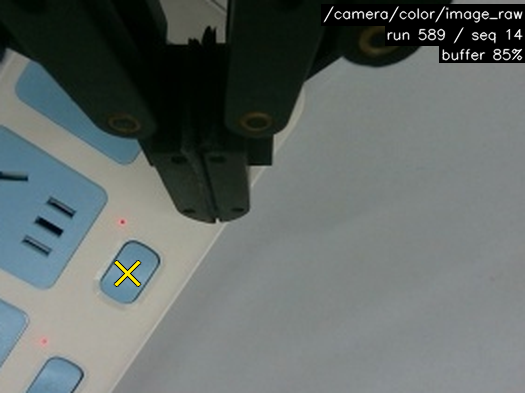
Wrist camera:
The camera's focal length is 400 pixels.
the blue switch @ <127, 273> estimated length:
18mm
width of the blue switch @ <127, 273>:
12mm
